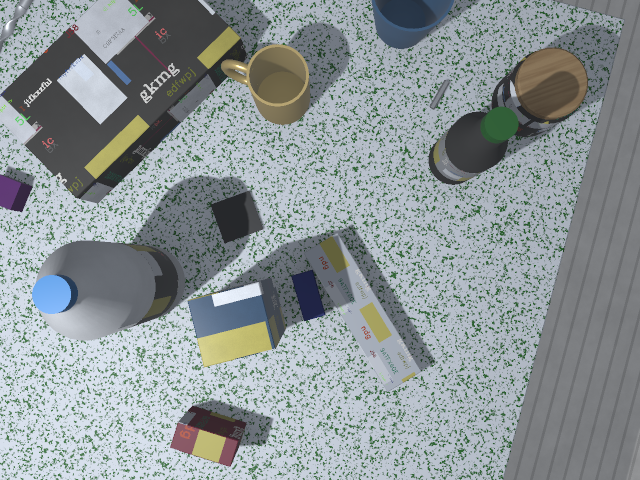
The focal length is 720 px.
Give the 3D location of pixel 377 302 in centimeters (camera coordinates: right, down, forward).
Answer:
(6.6, 7.1, 82.0)

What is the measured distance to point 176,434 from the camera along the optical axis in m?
0.769

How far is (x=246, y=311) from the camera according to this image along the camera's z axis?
2.151 feet

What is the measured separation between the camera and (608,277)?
1.787 metres

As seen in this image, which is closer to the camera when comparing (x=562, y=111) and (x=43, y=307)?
(x=43, y=307)

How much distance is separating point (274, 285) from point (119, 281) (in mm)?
260

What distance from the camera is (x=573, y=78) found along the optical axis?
75.8 cm

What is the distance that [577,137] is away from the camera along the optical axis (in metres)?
0.866

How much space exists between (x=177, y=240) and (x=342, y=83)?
10.83 inches

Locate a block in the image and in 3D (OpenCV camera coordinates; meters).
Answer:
(308, 295), at (-0.013, 0.065, 0.836)

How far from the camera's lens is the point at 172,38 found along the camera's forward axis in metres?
0.791

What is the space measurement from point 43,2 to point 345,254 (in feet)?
1.570

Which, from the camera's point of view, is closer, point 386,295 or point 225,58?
point 225,58

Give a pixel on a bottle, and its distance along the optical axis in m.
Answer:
[106, 287], 0.599 m

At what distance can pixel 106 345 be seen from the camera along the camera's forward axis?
0.859 meters

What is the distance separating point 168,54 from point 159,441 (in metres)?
0.450

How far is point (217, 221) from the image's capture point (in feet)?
2.815

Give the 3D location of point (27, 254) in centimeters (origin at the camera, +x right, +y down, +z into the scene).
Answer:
(-35.2, 1.7, 86.2)

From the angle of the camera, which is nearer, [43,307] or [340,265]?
[43,307]
